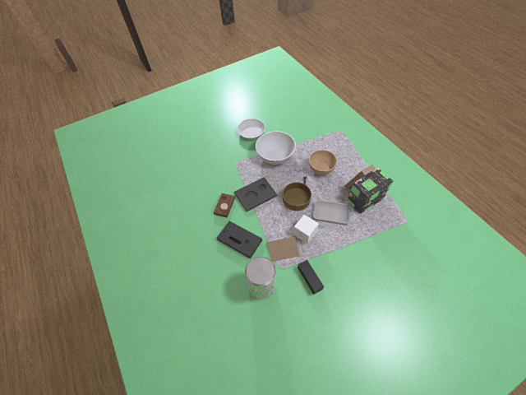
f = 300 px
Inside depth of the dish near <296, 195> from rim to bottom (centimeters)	2.8 cm
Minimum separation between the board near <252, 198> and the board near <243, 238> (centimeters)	5.7 cm
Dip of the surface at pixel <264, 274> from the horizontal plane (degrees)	0°
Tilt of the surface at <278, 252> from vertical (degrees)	81°
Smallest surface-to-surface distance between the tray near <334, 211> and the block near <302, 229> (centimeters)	2.9 cm
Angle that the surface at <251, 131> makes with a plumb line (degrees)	90°
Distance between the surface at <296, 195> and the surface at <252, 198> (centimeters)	13.8 cm
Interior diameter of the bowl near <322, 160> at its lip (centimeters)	8.6 cm
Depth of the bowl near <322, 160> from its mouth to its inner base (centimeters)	4.0 cm
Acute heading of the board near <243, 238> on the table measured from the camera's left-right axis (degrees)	31°
